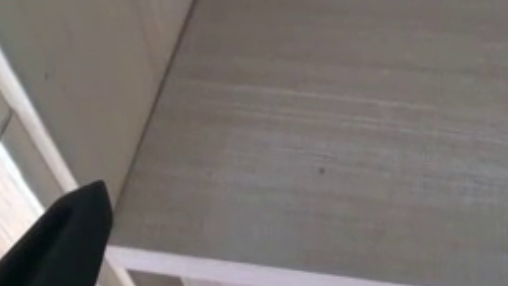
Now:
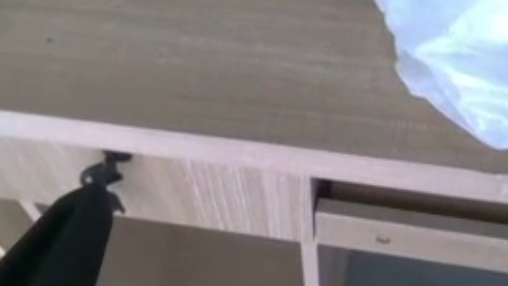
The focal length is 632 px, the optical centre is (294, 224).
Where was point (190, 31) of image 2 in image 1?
[491, 160]
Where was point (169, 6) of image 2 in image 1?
[455, 126]
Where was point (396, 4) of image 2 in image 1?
out of view
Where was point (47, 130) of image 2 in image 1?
out of view
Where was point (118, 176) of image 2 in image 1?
out of view
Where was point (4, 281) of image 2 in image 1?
on the gripper
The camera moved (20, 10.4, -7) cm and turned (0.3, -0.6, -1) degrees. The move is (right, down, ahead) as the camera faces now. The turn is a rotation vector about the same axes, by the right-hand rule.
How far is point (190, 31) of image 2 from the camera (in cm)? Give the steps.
In image 1: (491, 160)
Lens distortion: small
Corrected for the turn = (491, 160) rotated by (-0.3, 0.6, 1) degrees = (499, 167)
Parallax in x = 499 - 190 = 309 px
Pixels from centre = 499 - 294 = 205 px
Depth = (focal length * move right - pixels from centre * move ahead) / parallax = (632 * 20 - 205 * (-7)) / 309 = (12640 - (-1435)) / 309 = 14075 / 309 = 45.6 cm
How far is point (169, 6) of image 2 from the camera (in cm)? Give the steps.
In image 1: (455, 126)
Lens distortion: small
Corrected for the turn = (455, 126) rotated by (-0.3, 0.6, 1) degrees = (464, 132)
Parallax in x = 464 - 169 = 295 px
Pixels from centre = 464 - 294 = 170 px
Depth = (focal length * move right - pixels from centre * move ahead) / parallax = (632 * 20 - 170 * (-7)) / 295 = (12640 - (-1190)) / 295 = 13830 / 295 = 46.9 cm
